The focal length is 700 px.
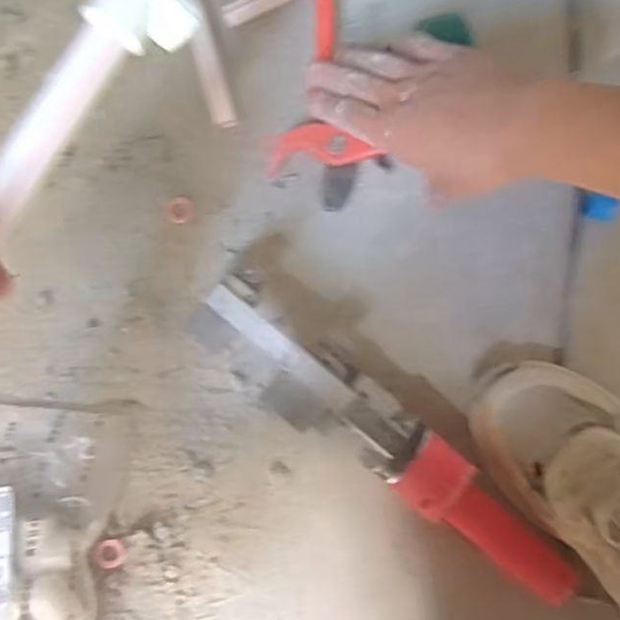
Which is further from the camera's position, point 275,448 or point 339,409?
point 275,448

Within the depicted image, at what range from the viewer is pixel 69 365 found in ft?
1.809

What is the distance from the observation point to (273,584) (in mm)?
552

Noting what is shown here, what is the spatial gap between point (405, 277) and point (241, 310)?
0.165m

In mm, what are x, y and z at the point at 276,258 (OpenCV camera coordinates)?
(-28, -43, 578)

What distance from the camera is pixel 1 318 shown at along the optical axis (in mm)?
538

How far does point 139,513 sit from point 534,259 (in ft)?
1.230

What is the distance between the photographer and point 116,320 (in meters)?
0.561

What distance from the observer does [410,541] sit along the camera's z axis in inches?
22.10

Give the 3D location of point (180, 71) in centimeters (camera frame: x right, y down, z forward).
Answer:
(-10.8, -20.0, 57.4)

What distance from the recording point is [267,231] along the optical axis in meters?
0.578

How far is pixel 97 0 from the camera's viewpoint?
306mm

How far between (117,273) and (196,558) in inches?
9.17

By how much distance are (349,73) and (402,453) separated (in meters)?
0.274

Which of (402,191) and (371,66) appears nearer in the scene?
(371,66)

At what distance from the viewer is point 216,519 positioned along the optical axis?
0.552 meters

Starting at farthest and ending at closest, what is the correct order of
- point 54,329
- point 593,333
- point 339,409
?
1. point 593,333
2. point 54,329
3. point 339,409

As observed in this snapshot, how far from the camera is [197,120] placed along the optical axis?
0.578 meters

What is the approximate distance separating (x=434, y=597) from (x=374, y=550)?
0.056 meters

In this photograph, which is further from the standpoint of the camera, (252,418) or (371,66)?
(252,418)

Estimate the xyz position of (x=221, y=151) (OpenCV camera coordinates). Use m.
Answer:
(-0.074, -0.133, 0.580)

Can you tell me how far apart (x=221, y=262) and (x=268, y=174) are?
0.272 feet

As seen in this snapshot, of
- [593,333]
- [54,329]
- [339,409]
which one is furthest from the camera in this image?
[593,333]
